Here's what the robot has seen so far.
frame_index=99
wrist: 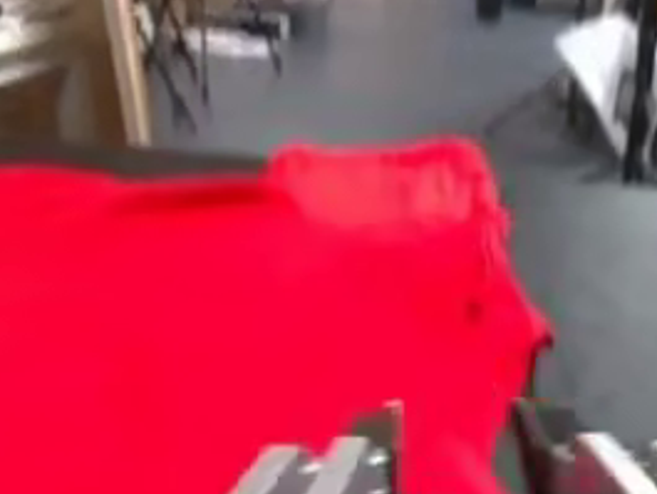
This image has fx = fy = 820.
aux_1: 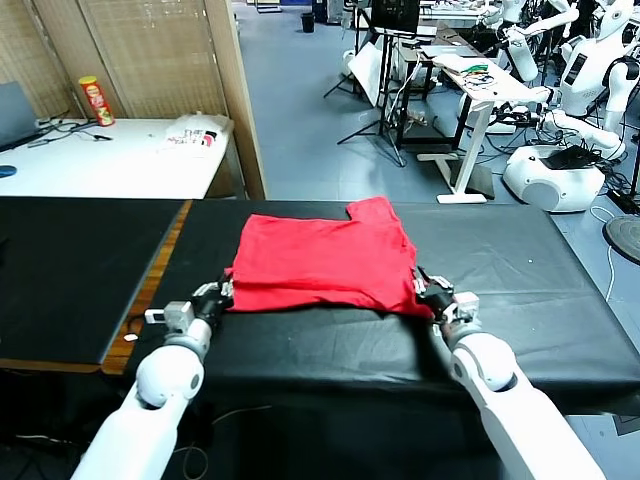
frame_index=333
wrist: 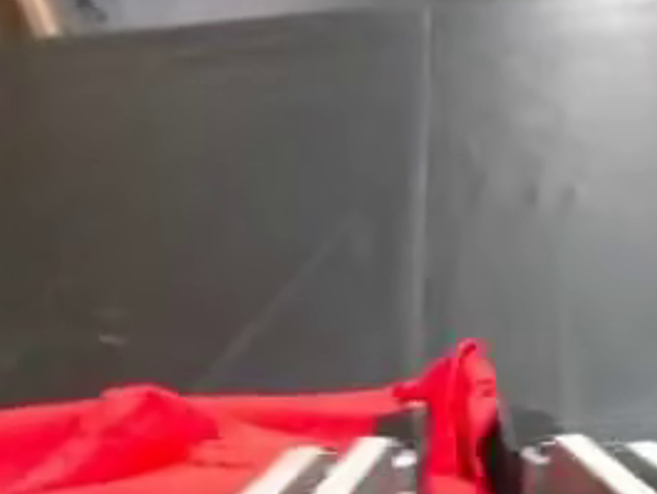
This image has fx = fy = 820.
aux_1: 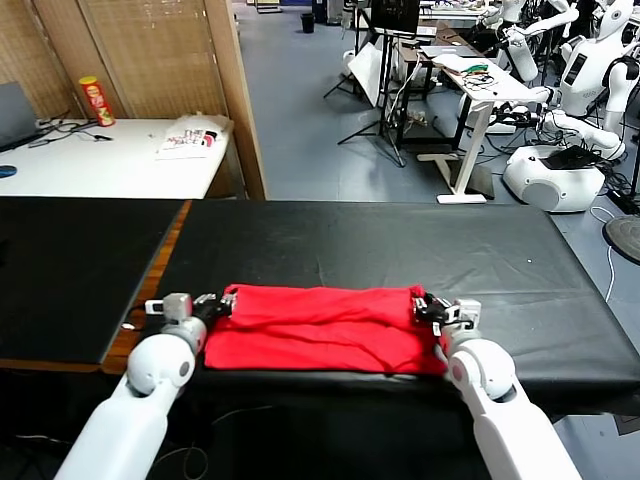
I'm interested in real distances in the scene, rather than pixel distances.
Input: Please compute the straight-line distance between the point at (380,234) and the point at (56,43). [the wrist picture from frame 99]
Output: That's roughly 87.7 cm.
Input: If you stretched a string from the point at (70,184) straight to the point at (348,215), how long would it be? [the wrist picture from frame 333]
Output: Straight line: 14.3 cm.
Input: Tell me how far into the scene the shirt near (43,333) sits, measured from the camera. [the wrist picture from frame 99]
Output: 36.2 cm or so.
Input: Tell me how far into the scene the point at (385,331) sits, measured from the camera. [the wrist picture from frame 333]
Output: 27.3 cm.
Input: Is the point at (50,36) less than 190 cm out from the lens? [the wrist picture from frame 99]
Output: Yep
